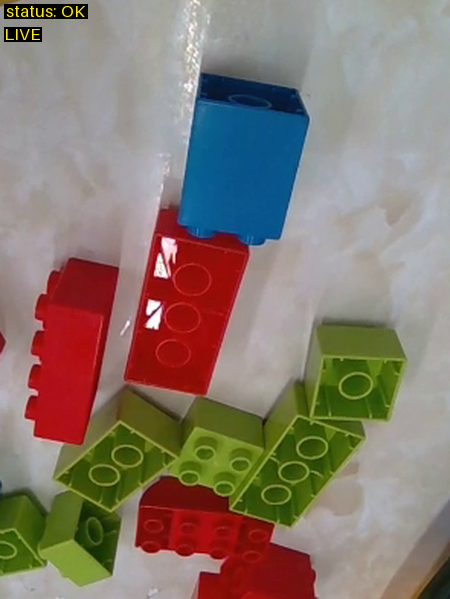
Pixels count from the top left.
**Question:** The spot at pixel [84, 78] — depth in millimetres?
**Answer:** Estimated at 188 mm.

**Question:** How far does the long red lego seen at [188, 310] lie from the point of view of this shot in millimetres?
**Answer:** The depth is 209 mm.

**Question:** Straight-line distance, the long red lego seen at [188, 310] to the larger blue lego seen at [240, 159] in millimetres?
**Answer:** About 61 mm, straight-line.

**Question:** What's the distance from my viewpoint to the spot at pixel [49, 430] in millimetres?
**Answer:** Depth: 227 mm.

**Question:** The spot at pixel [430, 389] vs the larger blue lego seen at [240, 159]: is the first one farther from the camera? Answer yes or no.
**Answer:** Yes

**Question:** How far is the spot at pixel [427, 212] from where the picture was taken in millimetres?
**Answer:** 213 mm, roughly.

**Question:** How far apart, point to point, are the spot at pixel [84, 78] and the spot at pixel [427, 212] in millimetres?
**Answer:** Somewhere around 125 mm.

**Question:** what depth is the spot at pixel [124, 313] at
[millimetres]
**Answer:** Roughly 236 mm from the viewpoint.

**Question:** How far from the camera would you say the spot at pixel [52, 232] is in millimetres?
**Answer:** Roughly 217 mm from the viewpoint.

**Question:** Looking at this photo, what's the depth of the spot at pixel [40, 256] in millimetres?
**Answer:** That's 222 mm.

